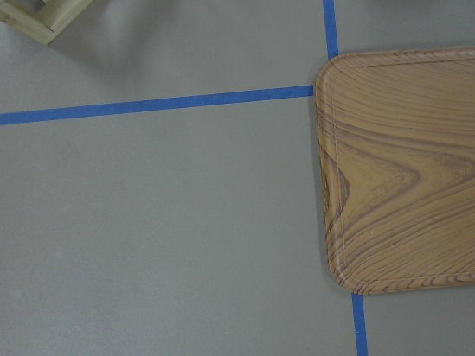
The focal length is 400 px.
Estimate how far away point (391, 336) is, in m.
0.372
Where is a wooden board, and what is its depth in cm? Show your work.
Position in the image: (437, 136)
Edge pixels: (433, 50), (447, 285)
Apparent size = √((447 - 433)² + (285 - 50)²) = 235 px
Actual size ≈ 21.3 cm
Depth = focal length · actual size / apparent size = 400 · 21.3 / 235 = 36.3 cm
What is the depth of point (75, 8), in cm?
35.0
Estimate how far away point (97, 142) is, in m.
0.364
